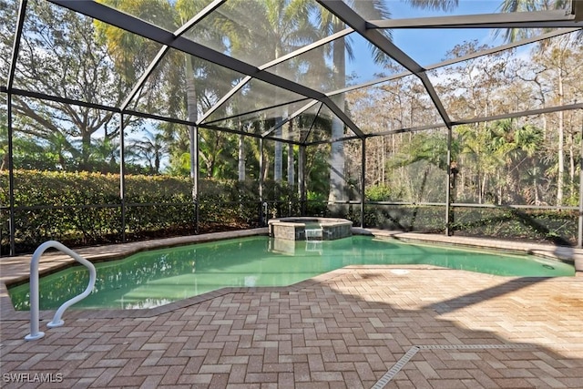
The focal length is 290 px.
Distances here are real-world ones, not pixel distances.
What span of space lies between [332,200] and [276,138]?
3159 millimetres

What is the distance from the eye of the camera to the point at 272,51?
18.7ft

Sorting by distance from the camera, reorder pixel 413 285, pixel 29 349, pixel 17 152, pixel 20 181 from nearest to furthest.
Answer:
pixel 29 349 → pixel 413 285 → pixel 20 181 → pixel 17 152

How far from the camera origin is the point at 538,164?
829 cm

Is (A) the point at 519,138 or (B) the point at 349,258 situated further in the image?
(A) the point at 519,138

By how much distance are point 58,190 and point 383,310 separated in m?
7.24

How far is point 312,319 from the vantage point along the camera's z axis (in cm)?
287

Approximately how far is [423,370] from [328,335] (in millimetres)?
777

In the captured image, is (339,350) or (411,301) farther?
(411,301)

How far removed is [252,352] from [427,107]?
29.8ft

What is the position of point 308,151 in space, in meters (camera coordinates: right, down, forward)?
(0.80, -2.03, 13.83)

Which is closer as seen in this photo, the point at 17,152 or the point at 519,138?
the point at 519,138

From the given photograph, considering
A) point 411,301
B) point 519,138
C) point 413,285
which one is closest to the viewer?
point 411,301

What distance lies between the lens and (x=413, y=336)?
99.7 inches

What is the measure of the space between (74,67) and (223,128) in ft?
13.1

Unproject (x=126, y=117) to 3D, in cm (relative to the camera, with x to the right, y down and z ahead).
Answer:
(-748, -350, 1320)

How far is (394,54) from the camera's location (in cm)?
540

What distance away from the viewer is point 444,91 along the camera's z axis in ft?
29.7

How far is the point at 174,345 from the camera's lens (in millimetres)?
2350

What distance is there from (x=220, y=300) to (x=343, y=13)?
168 inches

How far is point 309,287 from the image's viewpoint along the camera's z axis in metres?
3.87

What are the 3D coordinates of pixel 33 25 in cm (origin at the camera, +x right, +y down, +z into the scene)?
(-531, -346, 600)

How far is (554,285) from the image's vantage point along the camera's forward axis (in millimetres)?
3990
